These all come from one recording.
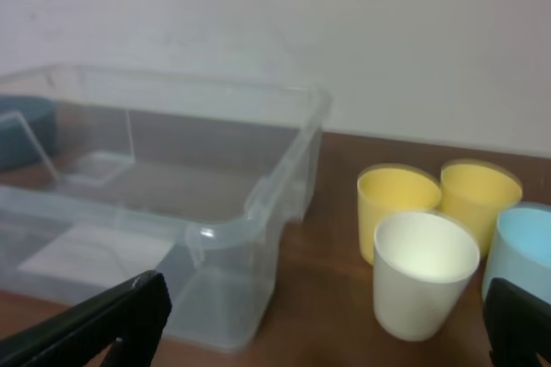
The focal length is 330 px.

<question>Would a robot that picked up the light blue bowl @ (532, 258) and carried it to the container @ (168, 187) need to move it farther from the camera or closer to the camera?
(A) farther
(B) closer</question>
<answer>A</answer>
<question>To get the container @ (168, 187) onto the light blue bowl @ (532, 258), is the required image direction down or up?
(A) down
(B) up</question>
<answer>A</answer>
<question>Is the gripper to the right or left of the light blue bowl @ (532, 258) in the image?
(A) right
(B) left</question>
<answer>B</answer>
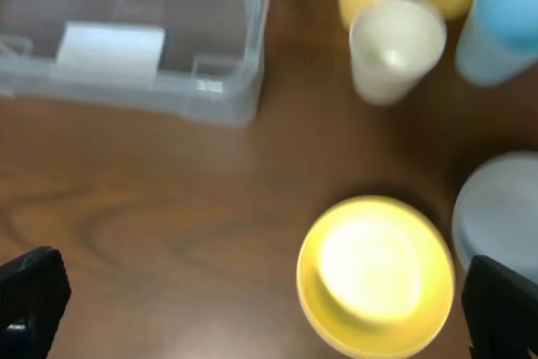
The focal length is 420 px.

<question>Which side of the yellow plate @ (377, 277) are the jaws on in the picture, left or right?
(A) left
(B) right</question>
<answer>A</answer>
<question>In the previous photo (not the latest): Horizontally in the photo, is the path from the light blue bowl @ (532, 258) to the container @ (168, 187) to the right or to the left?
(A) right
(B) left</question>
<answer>B</answer>
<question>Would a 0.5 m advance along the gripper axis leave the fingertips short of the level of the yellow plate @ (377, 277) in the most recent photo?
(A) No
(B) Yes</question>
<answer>A</answer>
